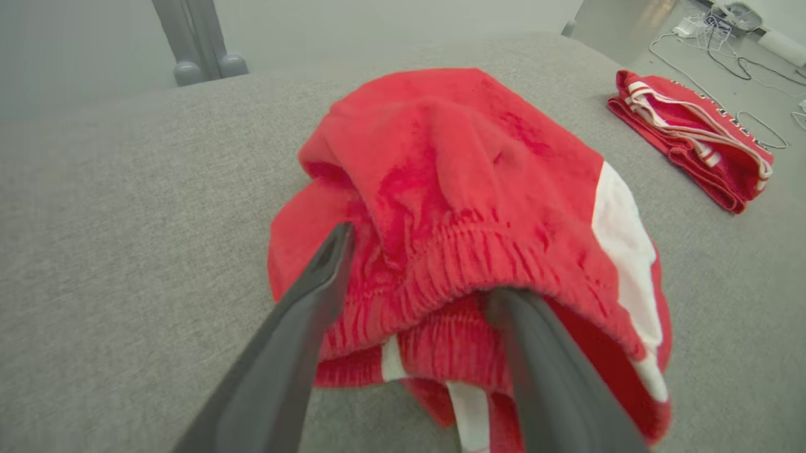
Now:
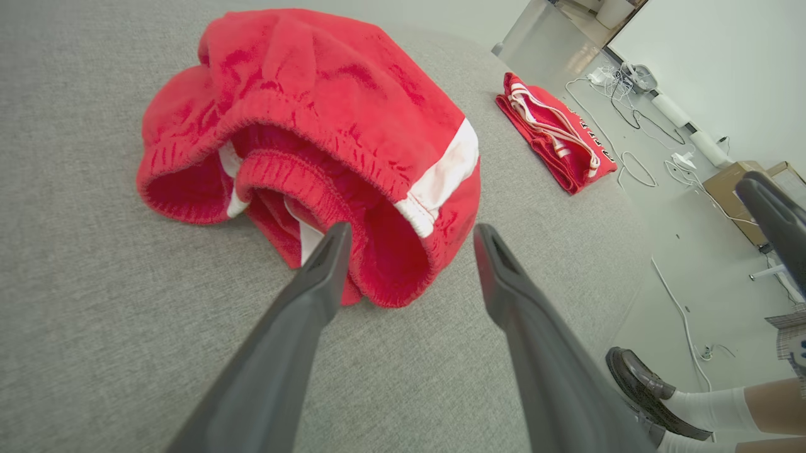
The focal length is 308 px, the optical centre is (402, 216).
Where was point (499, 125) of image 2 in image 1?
[622, 139]
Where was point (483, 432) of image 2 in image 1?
out of view
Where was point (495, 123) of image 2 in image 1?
[617, 137]
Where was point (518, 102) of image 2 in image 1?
[640, 105]
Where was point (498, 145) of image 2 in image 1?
[630, 167]
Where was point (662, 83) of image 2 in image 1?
[765, 18]
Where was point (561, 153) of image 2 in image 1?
[712, 161]
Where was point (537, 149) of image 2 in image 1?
[678, 161]
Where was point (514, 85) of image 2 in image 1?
[632, 85]
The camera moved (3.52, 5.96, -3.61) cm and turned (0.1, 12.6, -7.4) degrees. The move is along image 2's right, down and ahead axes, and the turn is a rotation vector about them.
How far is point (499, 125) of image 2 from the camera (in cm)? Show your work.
Same point in image 1: (622, 139)
Lens distortion: small
With the camera's turn undone = (622, 139) rotated by (-0.1, -12.6, 7.4) degrees = (539, 170)
Disparity in y = 170 - 125 = 45 px
Pixels from centre = 170 - 216 = -46 px
Depth = (focal length * move down - pixels from centre * move ahead) / disparity = (308 * 5.96 - (-46) * (-3.61)) / 45 = (1835.68 - 166.06) / 45 = 1669.62 / 45 = 37.1 cm
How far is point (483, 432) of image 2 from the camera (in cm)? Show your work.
Same point in image 1: out of view, so can't triangulate
Depth ≈ 17.6 cm
